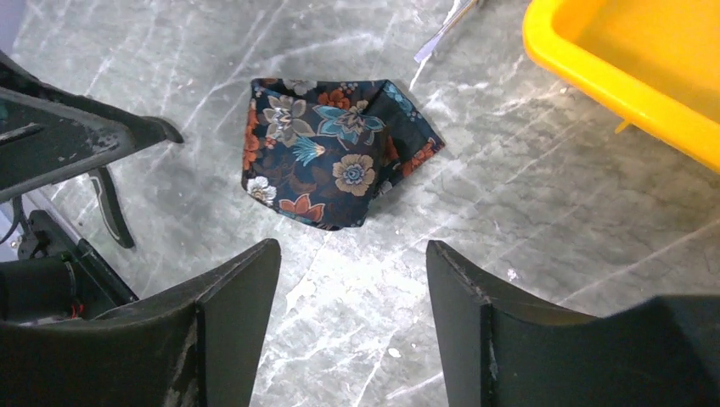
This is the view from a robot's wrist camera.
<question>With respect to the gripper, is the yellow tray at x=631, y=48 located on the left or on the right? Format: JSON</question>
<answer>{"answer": "right"}</answer>
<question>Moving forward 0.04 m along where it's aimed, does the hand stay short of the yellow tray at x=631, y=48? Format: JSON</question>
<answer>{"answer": true}</answer>
